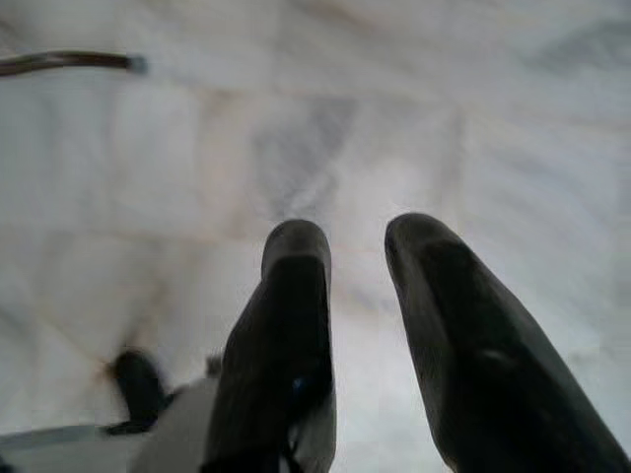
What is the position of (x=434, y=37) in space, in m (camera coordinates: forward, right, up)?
(0.737, 0.223, 0.369)

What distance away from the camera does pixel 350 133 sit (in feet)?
2.159

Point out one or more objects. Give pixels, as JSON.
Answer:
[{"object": "pale grey marble floor", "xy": [394, 109]}]

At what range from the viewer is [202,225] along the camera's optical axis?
0.648m

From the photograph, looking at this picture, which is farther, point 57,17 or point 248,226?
point 57,17

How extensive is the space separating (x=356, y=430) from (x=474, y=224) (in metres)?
0.379

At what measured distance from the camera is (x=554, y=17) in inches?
32.40

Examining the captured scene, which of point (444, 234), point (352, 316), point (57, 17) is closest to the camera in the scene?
point (444, 234)

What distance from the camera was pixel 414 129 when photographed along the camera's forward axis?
661 millimetres

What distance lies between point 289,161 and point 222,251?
0.185m

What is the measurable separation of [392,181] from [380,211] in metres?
0.054

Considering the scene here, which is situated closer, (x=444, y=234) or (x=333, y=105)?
(x=444, y=234)

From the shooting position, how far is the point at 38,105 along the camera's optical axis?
2.502 feet

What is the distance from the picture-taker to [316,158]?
0.654 metres

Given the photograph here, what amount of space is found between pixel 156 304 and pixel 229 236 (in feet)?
0.533

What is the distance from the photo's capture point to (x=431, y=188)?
644 mm

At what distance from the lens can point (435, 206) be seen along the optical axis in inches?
25.23

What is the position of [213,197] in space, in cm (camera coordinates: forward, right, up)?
(65.1, -16.9, 5.9)
